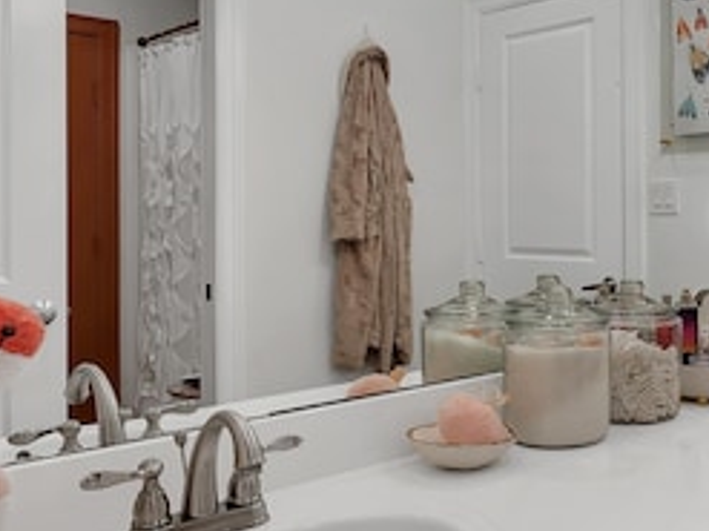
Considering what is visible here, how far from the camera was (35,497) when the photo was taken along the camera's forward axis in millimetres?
1136

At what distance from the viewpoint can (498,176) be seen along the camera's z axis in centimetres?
159

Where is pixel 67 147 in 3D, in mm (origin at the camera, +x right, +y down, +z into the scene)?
(-317, -140, 1166)

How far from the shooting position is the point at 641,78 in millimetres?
1898

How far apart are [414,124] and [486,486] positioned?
1.89 feet

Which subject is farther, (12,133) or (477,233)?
(477,233)

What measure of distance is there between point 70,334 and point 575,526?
2.09ft

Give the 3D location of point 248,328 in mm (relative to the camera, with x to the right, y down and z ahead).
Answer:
(-135, 84, 1348)

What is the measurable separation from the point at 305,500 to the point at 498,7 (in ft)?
2.87

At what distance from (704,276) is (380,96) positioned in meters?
1.00

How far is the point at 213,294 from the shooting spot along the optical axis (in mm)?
1306

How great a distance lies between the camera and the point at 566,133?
1.73 meters

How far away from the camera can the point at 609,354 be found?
1.55 metres

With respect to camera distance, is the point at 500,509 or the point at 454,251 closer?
the point at 500,509

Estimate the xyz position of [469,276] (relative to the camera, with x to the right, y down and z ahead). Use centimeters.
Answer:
(20, 2, 156)

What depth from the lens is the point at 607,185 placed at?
1809 millimetres

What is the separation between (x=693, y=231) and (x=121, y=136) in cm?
131

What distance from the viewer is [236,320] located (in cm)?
134

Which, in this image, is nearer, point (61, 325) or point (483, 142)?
point (61, 325)

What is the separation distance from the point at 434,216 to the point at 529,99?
0.31 metres

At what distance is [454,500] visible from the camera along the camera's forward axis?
47.8 inches
